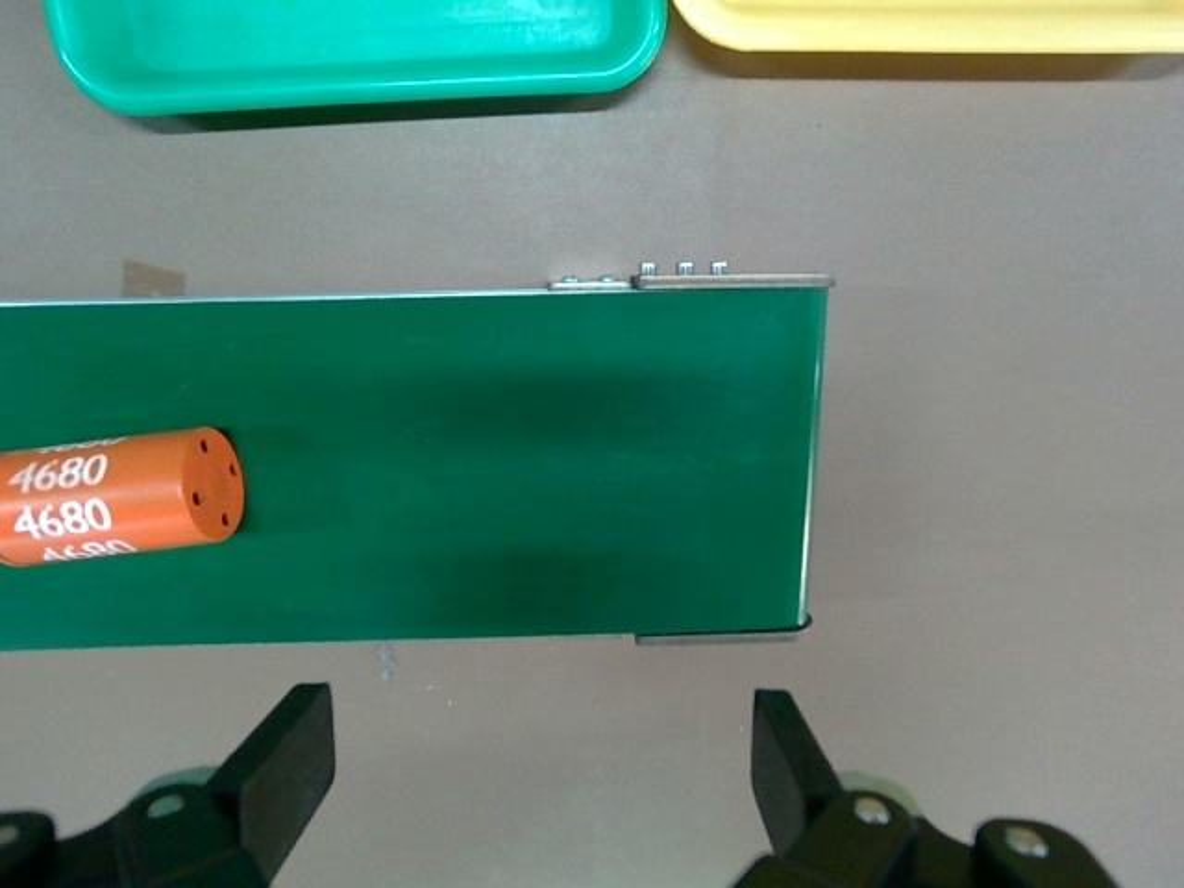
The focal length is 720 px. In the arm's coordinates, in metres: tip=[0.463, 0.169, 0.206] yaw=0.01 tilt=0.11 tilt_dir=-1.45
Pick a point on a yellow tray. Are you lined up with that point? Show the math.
Yellow tray: pixel (844, 36)
Spot straight below the gripper: (562, 513)
Offset right in the picture ≈ 0.121 m
Offset up in the picture ≈ 0.194 m
Picture right, in the arm's axes = (cos(yaw), sin(yaw)) = (cos(0.01), sin(0.01)) = (1.000, 0.010)
Picture up, in the arm's axes = (-sin(yaw), cos(yaw)) = (-0.010, 1.000)
Move = offset right × picture right + offset up × picture up = 0.121 × (1.000, 0.010) + 0.194 × (-0.010, 1.000) = (0.119, 0.195) m
New position = tip + move = (0.463, 0.169) + (0.119, 0.195) = (0.582, 0.364) m
Length of the move = √(0.119² + 0.195²) = 0.228 m
Lined up (within 0.02 m)? 0.228 ≥ 0.02, so no
